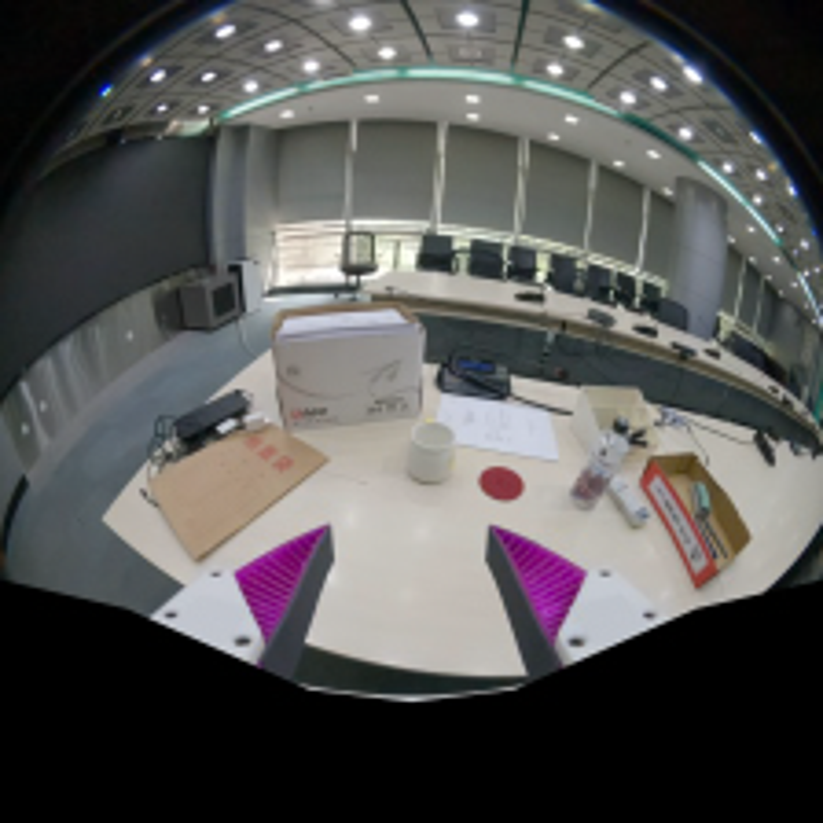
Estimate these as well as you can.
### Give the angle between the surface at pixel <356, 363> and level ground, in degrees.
90°.

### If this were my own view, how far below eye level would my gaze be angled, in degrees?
34°.

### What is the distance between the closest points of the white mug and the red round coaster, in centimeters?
6.6cm.

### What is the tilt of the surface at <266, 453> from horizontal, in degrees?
1°.

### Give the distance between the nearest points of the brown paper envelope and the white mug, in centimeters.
16.9cm.

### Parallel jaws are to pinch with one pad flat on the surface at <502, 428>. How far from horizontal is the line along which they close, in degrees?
89°.

